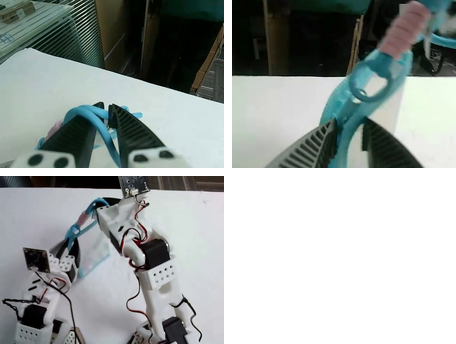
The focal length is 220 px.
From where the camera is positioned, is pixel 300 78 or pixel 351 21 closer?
pixel 300 78

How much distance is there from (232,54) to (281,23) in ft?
2.333

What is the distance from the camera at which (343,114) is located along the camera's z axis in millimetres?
143

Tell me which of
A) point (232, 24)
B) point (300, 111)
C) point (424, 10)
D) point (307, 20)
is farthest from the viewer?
point (232, 24)

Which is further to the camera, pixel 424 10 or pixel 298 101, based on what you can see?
pixel 298 101

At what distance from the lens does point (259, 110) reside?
41.7 centimetres

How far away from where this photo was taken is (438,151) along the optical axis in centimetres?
37.1

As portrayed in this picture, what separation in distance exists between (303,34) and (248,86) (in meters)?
0.591

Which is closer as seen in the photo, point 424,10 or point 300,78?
point 424,10

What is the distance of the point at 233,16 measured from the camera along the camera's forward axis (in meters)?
1.548

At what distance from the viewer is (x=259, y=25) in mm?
1631

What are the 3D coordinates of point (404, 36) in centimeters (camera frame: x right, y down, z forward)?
(4.1, -3.2, 14.7)

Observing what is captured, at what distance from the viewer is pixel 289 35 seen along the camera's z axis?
102.7cm

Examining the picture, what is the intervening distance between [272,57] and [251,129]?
0.872 m

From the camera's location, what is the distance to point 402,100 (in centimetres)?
48.0

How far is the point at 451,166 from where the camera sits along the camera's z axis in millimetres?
348

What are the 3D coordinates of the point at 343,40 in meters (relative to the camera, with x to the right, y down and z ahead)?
(-0.002, -0.215, 1.057)

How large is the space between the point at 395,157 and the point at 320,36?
0.974 metres

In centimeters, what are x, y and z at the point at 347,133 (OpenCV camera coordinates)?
(0.3, 3.2, 14.3)

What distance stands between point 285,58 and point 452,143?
3.309ft

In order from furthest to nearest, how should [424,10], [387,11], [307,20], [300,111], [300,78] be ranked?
[387,11] → [307,20] → [300,78] → [300,111] → [424,10]

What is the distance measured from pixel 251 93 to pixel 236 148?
14.2cm

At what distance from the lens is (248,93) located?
45.4 centimetres
